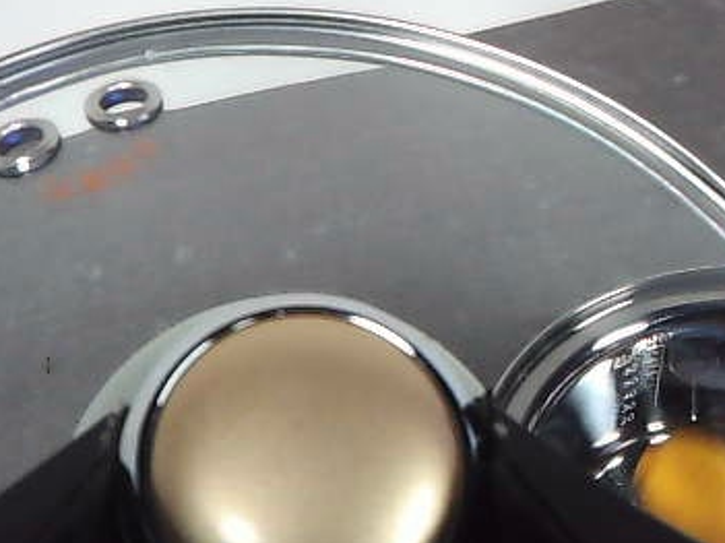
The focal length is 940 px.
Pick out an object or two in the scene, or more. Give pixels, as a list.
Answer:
- glass lid [248, 190]

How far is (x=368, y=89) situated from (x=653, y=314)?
455 millimetres

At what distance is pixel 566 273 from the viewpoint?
62.2cm

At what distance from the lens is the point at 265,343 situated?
11.1 centimetres

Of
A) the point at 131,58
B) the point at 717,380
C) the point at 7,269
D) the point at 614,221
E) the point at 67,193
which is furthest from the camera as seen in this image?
the point at 67,193

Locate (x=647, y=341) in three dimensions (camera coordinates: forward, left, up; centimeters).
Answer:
(41.2, -12.1, -3.0)

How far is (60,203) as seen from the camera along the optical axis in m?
0.755

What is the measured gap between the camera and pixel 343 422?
10.6 centimetres

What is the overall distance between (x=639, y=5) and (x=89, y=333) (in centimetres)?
56.8

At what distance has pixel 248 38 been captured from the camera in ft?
0.595

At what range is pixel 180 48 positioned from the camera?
0.591 ft

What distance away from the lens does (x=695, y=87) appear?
2.500 feet

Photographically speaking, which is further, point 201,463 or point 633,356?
point 633,356

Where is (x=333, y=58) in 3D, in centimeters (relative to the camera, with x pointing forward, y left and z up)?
(18.7, 0.6, 4.3)

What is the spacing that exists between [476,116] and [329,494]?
2.240 feet

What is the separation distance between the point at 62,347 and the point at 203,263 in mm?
116

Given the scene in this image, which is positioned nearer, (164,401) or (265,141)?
(164,401)

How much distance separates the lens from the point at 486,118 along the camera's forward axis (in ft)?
2.483
